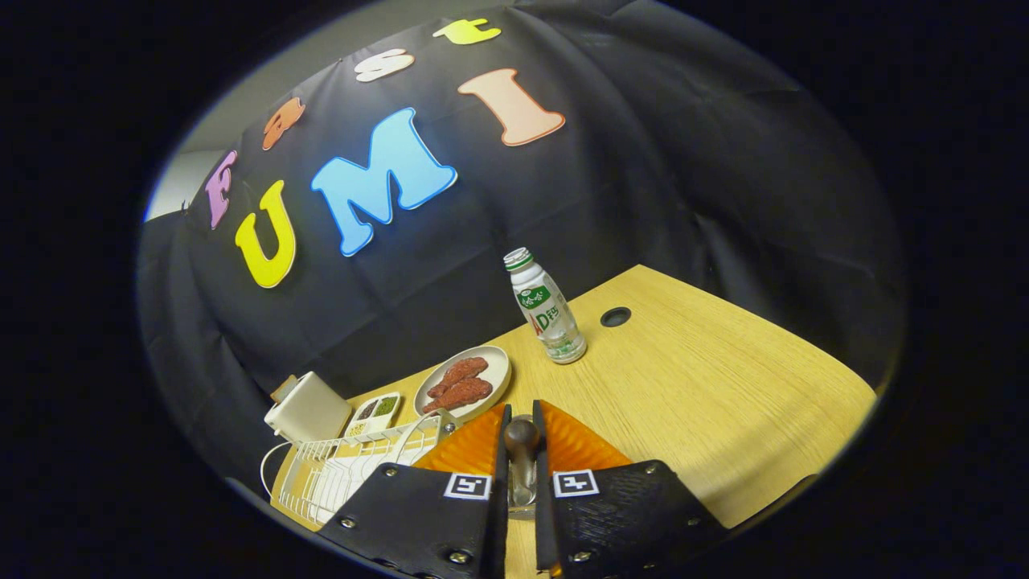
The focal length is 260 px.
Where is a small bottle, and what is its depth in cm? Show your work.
Location: (541, 300)
Edge pixels: (525, 316), (562, 295)
Span in the image = √((562 − 525)² + (316 − 295)²) = 43 px
True span ≈ 5.7 cm
Depth = focal length × true span ÷ span in the image = 260 × 5.7 ÷ 43 = 34.5 cm
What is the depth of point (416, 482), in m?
0.059
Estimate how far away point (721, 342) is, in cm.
24.8
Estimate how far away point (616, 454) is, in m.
0.083
